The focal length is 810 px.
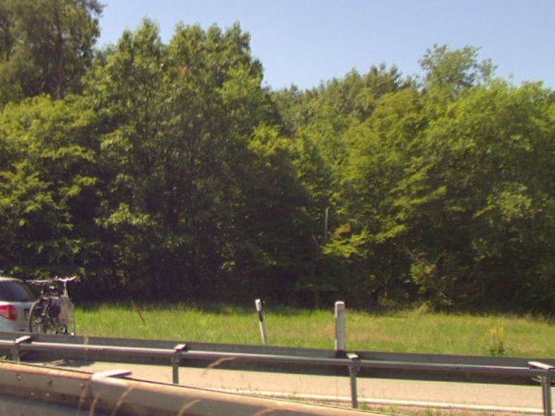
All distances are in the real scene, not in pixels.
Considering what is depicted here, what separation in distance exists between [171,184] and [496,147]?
13520 mm

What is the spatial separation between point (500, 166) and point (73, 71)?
73.4ft

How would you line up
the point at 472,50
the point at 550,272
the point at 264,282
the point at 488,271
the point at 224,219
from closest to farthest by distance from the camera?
the point at 264,282 → the point at 550,272 → the point at 224,219 → the point at 488,271 → the point at 472,50

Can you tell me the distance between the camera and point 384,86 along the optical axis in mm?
50295

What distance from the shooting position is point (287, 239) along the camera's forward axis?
35.8 m

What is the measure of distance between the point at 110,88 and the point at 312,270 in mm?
11336

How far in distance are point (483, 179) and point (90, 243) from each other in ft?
57.7

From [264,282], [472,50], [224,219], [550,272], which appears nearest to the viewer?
[264,282]

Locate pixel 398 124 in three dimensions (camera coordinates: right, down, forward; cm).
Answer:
(517, -358, 3840)

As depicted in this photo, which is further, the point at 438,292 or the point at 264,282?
the point at 438,292

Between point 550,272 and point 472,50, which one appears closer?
point 550,272

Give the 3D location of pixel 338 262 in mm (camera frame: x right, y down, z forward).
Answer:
(2354, 2193, 34673)

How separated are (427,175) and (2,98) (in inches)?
788

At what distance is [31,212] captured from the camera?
31.0 meters

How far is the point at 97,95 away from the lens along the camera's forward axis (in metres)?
34.3

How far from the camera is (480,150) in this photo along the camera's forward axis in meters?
37.5

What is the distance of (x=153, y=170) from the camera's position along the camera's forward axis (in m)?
37.5

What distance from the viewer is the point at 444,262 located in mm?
41248

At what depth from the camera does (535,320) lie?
117 ft

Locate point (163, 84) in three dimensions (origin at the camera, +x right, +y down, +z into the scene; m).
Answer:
(-4.77, -5.07, 33.96)

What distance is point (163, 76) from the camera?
34.0 metres

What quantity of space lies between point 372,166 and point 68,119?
1423 centimetres

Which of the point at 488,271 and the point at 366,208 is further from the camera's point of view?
the point at 488,271
